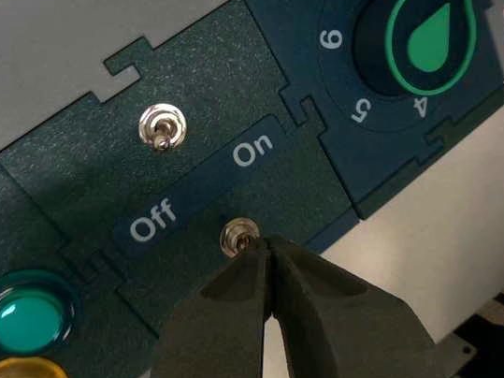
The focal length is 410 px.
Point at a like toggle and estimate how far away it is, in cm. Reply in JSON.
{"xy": [161, 126], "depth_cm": 14.4}
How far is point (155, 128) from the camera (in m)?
0.14
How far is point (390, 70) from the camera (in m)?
0.15
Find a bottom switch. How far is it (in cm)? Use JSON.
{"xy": [237, 236], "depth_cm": 16.3}
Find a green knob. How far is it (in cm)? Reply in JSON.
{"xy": [424, 29], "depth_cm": 14.9}
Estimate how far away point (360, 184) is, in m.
0.18
